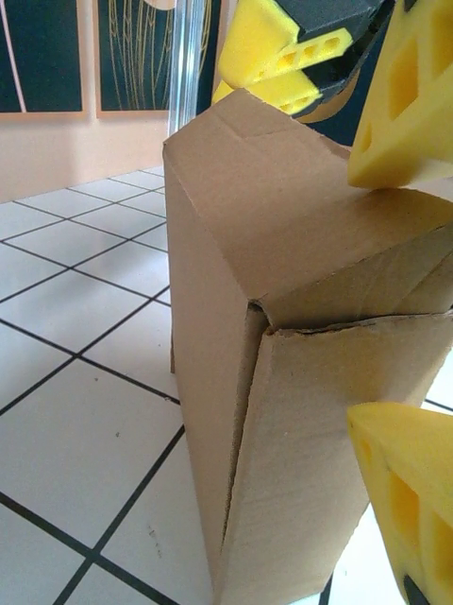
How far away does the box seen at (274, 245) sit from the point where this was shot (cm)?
8.8

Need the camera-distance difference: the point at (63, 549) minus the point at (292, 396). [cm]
7.9

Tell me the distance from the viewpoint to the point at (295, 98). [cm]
21.7

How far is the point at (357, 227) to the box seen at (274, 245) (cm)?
1.9

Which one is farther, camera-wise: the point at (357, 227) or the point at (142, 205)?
point at (142, 205)

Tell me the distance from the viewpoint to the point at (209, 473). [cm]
14.9

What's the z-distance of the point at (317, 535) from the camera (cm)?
13.8

